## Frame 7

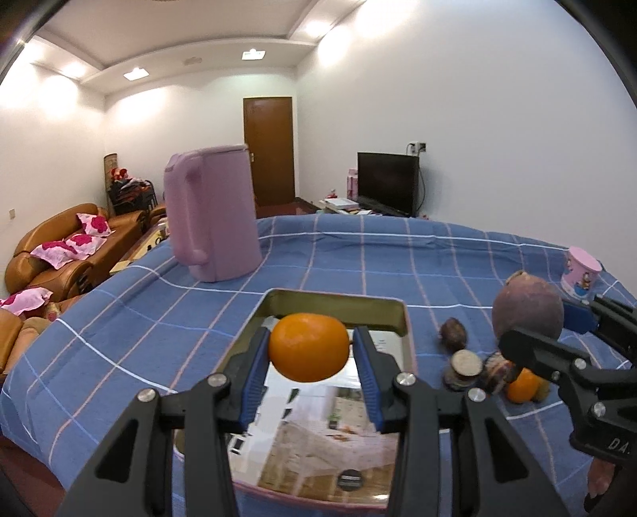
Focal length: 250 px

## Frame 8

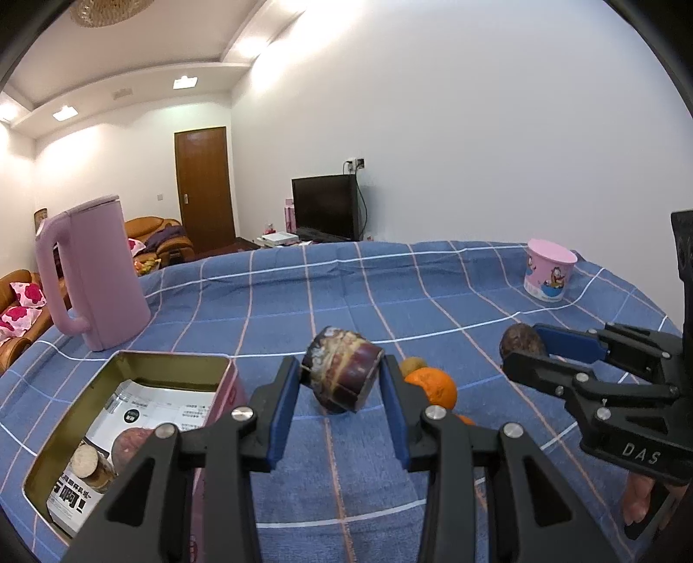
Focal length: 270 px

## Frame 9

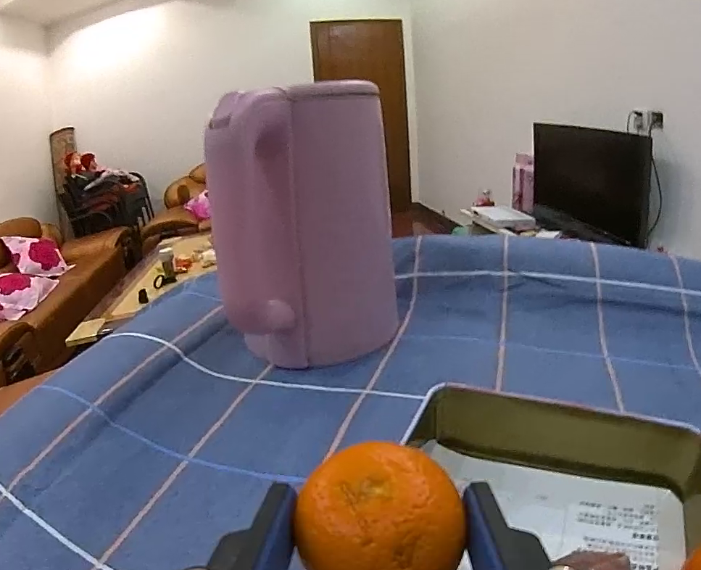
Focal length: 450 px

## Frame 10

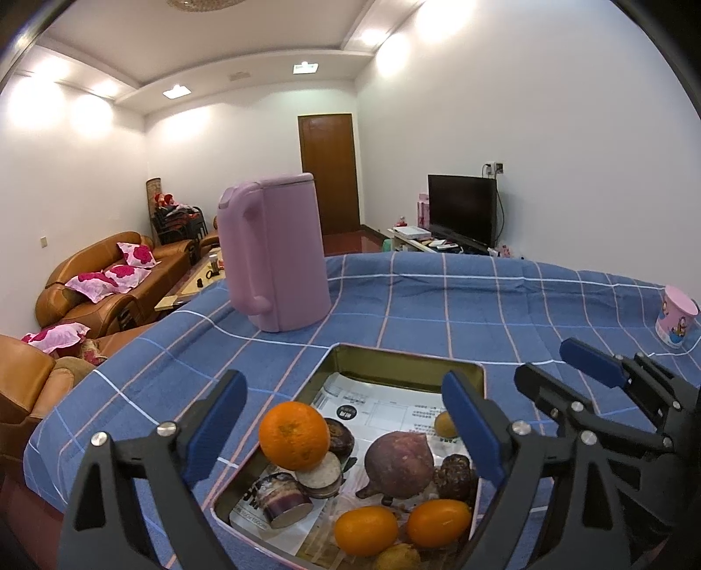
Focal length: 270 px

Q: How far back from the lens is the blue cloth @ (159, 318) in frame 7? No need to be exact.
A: approx. 0.3 m
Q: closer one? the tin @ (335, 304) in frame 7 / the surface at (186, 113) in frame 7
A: the tin @ (335, 304) in frame 7
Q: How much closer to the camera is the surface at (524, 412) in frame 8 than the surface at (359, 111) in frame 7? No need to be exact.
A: 1.9 m
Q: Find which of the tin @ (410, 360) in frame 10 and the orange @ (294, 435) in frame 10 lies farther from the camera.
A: the tin
